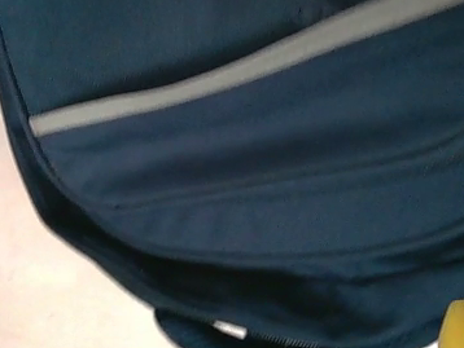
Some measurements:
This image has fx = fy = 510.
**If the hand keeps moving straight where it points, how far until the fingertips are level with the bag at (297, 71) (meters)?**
About 0.117 m along the axis.

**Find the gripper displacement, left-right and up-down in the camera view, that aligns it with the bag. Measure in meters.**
0.042 m to the right and 0.008 m up to line up with the bag.

